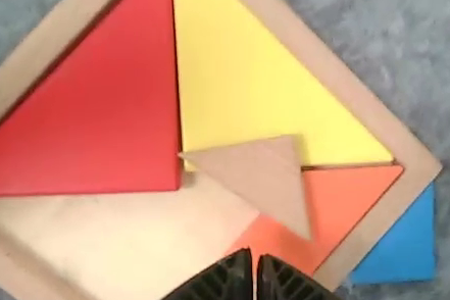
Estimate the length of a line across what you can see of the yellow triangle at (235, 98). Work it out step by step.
Real size ≈ 4.4 cm
Edge pixels: (184, 149), (286, 49)
Size in pixels = √((286 - 184)² + (149 - 49)²) = 143 px
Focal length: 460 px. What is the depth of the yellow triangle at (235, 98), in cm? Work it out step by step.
Depth = focal length · real size / size in pixels = 460 · 4.4 / 143 = 14.2 cm
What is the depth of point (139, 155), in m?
0.139
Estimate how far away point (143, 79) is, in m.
0.138
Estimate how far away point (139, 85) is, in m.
0.138
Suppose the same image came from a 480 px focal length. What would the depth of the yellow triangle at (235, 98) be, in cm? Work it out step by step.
Depth = focal length · real size / size in pixels = 480 · 4.4 / 143 = 14.8 cm
